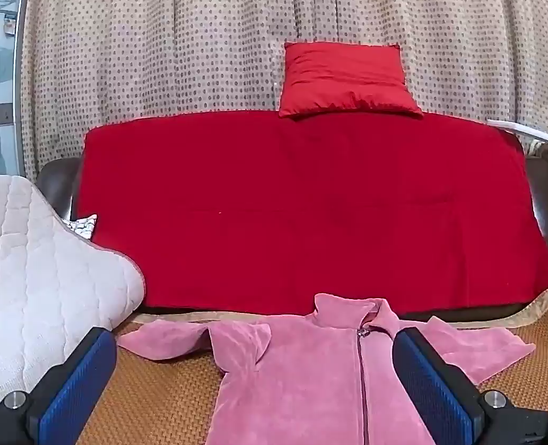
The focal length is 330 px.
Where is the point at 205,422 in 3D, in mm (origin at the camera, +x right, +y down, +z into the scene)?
(-98, 295, 410)

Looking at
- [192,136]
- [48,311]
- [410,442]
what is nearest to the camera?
[410,442]

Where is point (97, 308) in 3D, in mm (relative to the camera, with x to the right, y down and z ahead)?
(-356, 174, 579)

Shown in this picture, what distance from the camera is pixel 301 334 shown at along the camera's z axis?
2.053 feet

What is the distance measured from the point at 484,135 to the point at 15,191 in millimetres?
1407

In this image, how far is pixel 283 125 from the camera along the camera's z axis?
2.860ft

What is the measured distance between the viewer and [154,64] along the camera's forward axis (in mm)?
1023

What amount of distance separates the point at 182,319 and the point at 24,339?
1.221 feet

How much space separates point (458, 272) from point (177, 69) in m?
1.074

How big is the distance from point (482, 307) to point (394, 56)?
85.6cm

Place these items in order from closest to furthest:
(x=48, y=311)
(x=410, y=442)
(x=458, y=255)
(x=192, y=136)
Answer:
(x=410, y=442)
(x=48, y=311)
(x=458, y=255)
(x=192, y=136)

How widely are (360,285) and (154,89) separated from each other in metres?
0.941

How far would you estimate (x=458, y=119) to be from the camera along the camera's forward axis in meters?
0.845

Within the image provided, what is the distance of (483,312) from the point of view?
671 millimetres

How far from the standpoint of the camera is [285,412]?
43.3cm

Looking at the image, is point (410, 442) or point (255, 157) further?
point (255, 157)

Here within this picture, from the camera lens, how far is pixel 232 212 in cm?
81.9

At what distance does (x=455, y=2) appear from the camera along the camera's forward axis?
85.8cm

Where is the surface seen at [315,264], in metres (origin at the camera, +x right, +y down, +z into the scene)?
(0.097, 0.099, 0.759)

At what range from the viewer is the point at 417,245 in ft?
2.431

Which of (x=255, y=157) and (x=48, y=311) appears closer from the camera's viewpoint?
(x=48, y=311)

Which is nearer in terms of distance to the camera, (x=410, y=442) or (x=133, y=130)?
(x=410, y=442)

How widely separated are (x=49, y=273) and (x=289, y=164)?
0.656m
